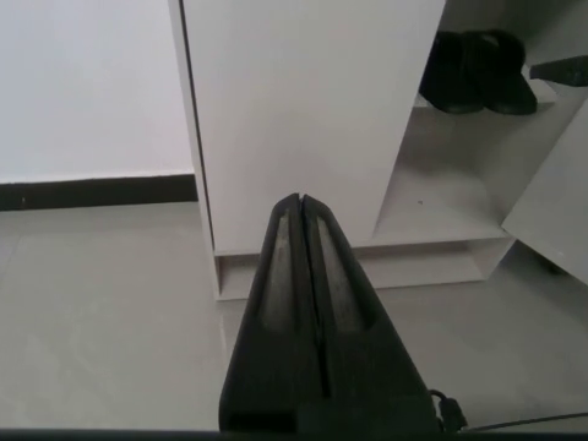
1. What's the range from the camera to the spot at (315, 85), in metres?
Around 0.382 m.
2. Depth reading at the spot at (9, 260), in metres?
About 0.646 m from the camera.
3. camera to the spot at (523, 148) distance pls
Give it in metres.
Looks like 0.580 m.
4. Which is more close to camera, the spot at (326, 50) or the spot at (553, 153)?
That's the spot at (326, 50).
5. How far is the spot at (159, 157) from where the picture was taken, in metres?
Maybe 0.691 m.
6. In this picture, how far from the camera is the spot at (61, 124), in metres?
Close to 0.617 m.
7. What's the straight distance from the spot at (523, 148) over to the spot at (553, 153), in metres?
Looks like 0.072 m.
